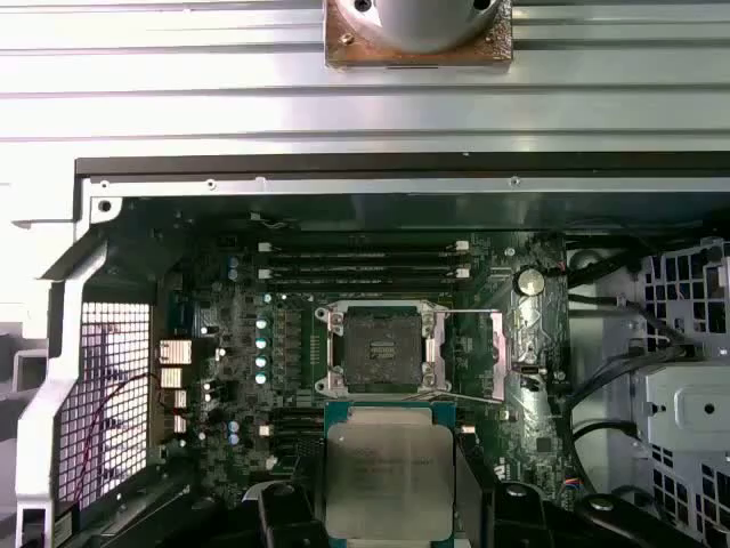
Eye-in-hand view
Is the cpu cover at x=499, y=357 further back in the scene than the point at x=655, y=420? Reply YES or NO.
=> YES.
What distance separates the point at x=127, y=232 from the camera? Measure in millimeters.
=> Approx. 237 millimeters.
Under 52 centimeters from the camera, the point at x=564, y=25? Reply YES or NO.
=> YES.
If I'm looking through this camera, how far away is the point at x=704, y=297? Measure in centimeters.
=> Approx. 28.8 centimeters.
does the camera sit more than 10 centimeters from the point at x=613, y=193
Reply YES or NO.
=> YES.
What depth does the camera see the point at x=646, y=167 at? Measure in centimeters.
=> Approx. 20.1 centimeters.
